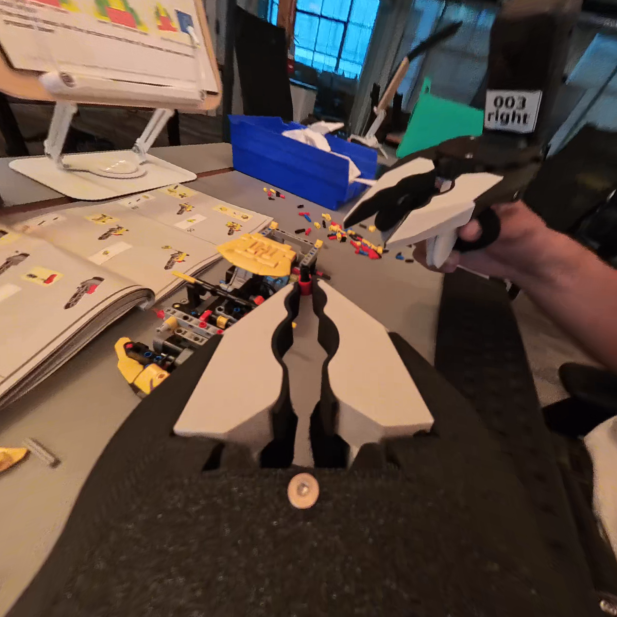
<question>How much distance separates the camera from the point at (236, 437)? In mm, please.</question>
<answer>64 mm</answer>
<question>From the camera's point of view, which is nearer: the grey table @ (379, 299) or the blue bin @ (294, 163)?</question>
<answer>the grey table</answer>
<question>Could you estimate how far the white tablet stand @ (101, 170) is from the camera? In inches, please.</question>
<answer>16.8 in</answer>
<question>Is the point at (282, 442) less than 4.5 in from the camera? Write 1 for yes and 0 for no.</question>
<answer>0</answer>
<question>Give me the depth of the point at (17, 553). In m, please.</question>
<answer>0.124 m</answer>
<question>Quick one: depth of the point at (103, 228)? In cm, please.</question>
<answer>31.4 cm</answer>
